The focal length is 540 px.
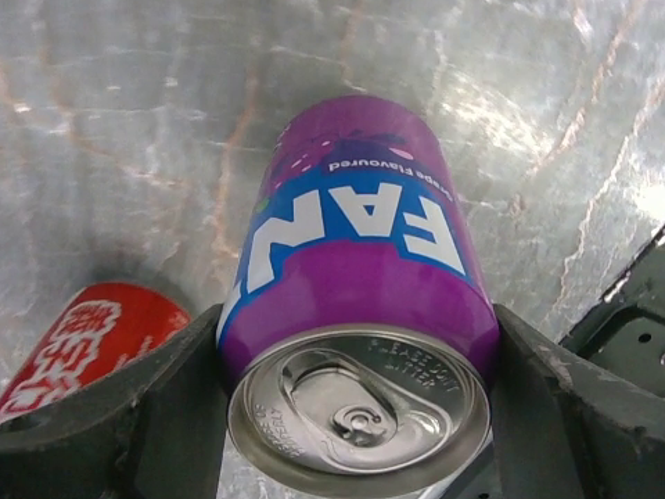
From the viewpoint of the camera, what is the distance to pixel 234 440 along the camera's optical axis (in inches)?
4.55

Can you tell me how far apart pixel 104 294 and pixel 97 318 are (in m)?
0.015

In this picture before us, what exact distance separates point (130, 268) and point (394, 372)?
0.580 ft

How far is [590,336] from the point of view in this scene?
261 millimetres

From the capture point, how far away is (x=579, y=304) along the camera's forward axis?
249 mm

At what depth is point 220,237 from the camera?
23.7 cm

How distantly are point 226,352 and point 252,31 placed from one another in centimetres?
12.4

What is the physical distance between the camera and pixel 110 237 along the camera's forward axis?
0.785ft

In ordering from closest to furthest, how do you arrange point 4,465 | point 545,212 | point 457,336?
point 4,465 → point 457,336 → point 545,212

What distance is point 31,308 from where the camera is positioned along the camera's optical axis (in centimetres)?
26.3

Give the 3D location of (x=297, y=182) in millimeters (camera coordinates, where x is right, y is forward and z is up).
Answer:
(-9, 136, 17)

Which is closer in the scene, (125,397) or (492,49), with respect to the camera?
(125,397)

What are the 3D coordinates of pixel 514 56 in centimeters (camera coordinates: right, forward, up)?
(6.5, 18.9, 7.0)

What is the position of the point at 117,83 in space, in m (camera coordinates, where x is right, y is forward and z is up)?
(-0.079, 0.202, 0.061)

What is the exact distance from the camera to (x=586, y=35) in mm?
183

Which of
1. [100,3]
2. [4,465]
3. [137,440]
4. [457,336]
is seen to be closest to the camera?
[4,465]

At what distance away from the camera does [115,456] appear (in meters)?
0.075

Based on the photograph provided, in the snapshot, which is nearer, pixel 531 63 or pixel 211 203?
pixel 531 63

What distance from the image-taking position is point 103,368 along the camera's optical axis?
0.205 meters

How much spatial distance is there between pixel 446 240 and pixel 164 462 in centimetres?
7.0

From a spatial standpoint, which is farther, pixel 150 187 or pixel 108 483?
pixel 150 187

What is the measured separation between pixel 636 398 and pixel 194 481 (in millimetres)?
81
